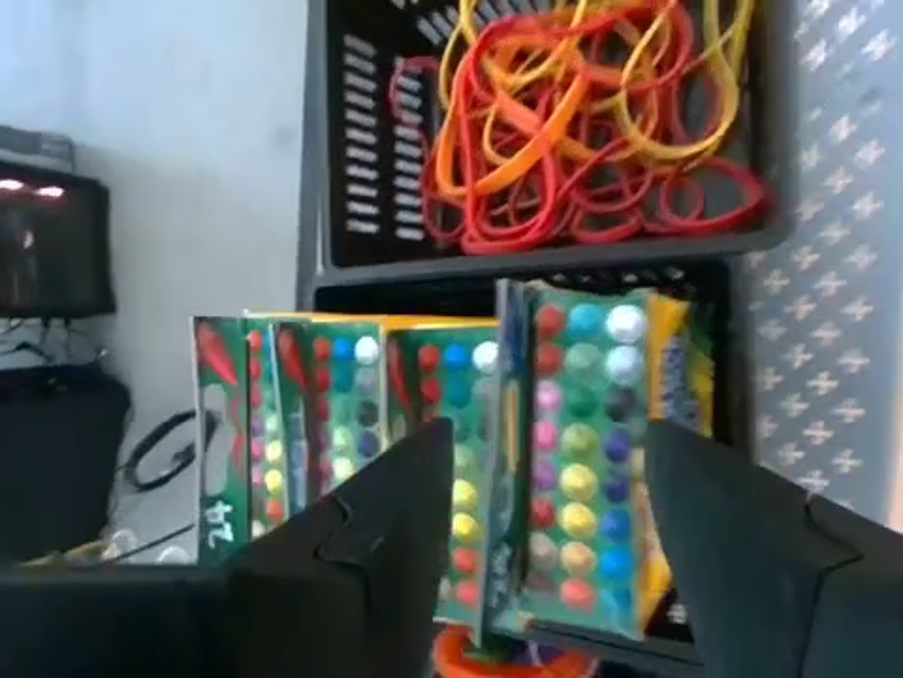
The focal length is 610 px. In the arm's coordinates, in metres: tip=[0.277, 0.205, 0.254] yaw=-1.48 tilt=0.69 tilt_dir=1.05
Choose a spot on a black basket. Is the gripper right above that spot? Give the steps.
Black basket: pixel (365, 242)
Going straight down, the gripper lands at: (623, 433)
Offset right in the image ≈ -0.118 m
Offset up in the image ≈ 0.062 m
Image right, in the arm's axes = (cos(yaw), sin(yaw)) = (cos(-1.48), sin(-1.48)) = (0.091, -0.996)
Image up, in the arm's axes = (-sin(yaw), cos(yaw)) = (0.996, 0.091)
Move = offset right × image right + offset up × image up = -0.118 × (0.091, -0.996) + 0.062 × (0.996, 0.091) = (0.051, 0.123) m
Target = tip + move = (0.277, 0.205) + (0.051, 0.123) = (0.328, 0.328) m
Length of the move = √(0.051² + 0.123²) = 0.133 m
Lined up (within 0.02 m)? 0.133 ≥ 0.02, so no
